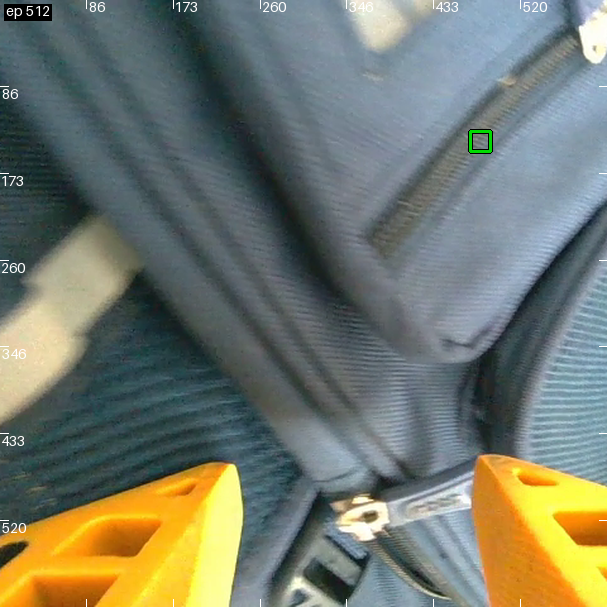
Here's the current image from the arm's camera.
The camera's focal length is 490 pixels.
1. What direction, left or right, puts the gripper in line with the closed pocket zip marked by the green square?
Right.
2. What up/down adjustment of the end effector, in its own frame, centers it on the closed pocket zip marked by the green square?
58 mm up.
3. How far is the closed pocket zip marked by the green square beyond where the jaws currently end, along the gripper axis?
Approx. 32 mm.
